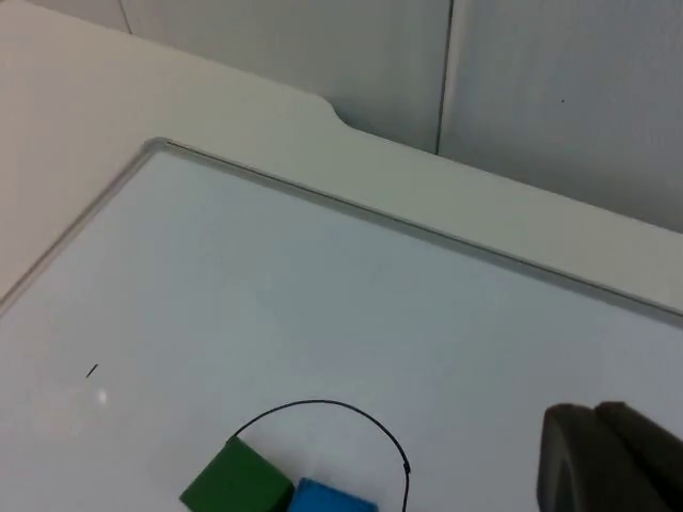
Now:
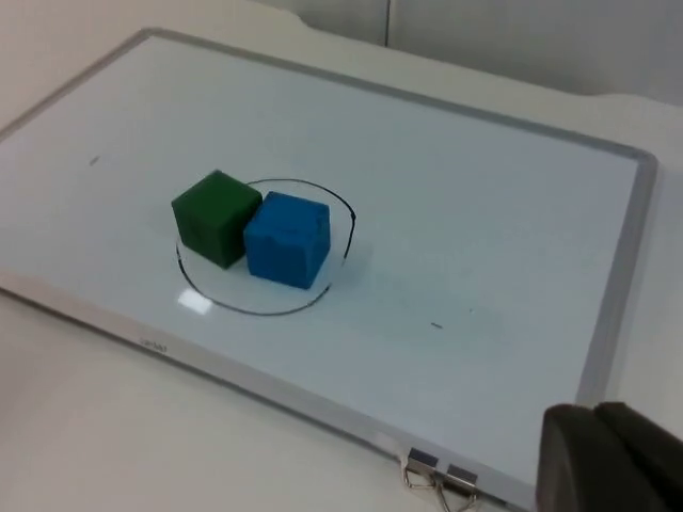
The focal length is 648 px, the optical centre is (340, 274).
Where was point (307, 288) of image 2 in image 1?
out of view
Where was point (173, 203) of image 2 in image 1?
[182, 496]
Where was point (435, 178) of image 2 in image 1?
[507, 397]
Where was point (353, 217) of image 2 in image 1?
[407, 469]
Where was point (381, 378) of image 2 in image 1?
out of view
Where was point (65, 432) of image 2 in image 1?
out of view
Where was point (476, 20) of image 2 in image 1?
[552, 139]
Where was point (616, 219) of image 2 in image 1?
out of view
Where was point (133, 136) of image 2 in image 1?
[140, 323]
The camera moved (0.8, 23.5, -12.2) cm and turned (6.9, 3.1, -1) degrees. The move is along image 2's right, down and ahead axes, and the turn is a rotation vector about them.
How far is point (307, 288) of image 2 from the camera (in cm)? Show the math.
Match in image 1: out of view, so can't triangulate
Estimated depth: about 49.6 cm
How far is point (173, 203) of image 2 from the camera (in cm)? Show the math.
Match in image 1: (182, 496)
Lens distortion: small
Without the rotation = (182, 496) rotated by (-6.9, -3.1, 1) degrees = (130, 588)
Disparity in y = 588 - 203 = 385 px
Pixels from centre = 588 - 274 = 314 px
Depth = (focal length * move down - pixels from centre * move ahead) / disparity = (648 * 23.5 - 314 * (-12.2)) / 385 = (15228 - (-3830.8)) / 385 = 19058.8 / 385 = 49.5 cm
